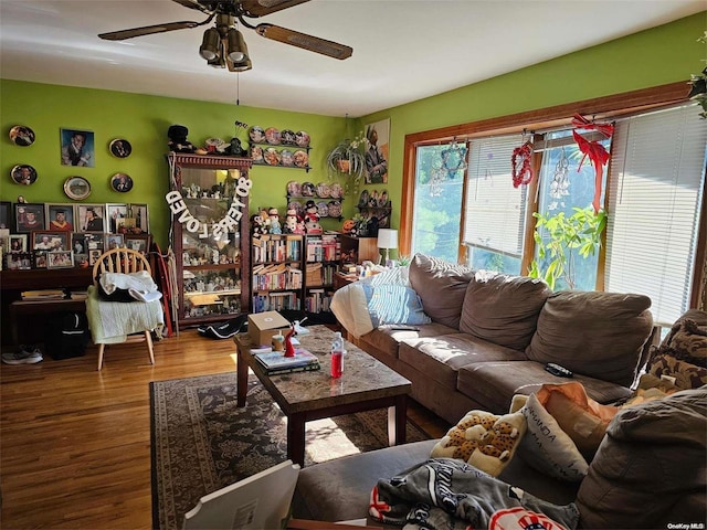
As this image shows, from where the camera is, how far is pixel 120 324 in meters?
3.59

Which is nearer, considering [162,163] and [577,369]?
[577,369]

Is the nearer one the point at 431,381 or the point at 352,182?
the point at 431,381

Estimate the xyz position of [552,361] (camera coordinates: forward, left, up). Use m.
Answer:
(2.63, -1.15, -0.56)

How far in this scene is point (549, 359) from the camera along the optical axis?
2658mm

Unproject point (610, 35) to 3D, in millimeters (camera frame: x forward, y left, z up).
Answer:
(2627, -1475, 1317)

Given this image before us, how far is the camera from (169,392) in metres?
3.22

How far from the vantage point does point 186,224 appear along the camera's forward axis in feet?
15.2

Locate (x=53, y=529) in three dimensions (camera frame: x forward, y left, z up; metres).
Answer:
(1.88, 1.24, -1.09)

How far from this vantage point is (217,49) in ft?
6.96

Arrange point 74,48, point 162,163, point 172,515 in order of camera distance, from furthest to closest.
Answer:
1. point 162,163
2. point 74,48
3. point 172,515

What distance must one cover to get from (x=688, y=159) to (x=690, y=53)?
0.54m

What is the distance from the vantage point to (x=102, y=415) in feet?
9.35

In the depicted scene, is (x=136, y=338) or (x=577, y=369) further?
(x=136, y=338)

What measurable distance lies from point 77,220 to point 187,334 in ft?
4.91

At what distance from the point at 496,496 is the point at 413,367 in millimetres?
1710

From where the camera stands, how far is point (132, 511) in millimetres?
2002

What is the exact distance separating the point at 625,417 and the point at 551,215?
234 cm

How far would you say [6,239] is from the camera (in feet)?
13.2

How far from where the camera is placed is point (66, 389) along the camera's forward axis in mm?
3211

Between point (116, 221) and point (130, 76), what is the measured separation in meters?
1.42

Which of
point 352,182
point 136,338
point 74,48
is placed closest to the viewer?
point 74,48

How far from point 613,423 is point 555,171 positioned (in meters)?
2.40
